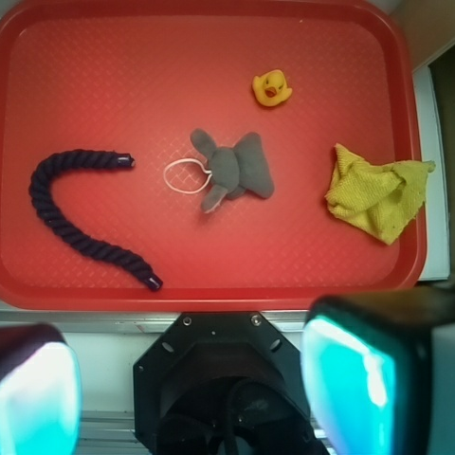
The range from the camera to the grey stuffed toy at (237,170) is 27.1 cm.
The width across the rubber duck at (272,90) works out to 3.3 cm.
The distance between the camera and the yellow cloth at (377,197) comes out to 27.5 cm.
